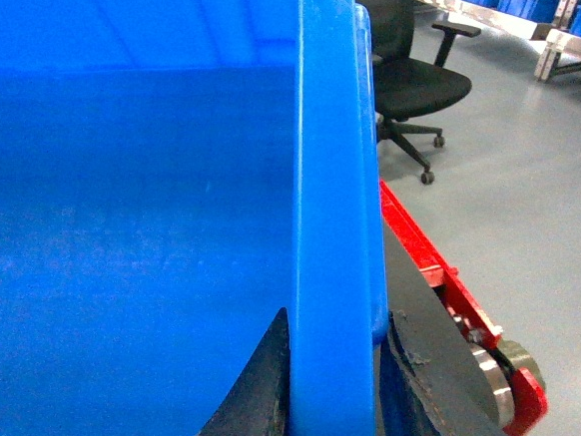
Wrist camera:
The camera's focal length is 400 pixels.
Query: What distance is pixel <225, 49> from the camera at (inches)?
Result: Maybe 10.6in.
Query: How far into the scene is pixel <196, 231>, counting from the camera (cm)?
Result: Maybe 25.4cm.
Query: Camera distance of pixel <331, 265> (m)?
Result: Roughly 0.078m from the viewpoint.
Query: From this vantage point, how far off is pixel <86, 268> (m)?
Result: About 0.252m.
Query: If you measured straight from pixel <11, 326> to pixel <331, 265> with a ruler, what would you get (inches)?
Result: Approximately 9.8in.
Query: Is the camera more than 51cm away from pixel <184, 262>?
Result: No.
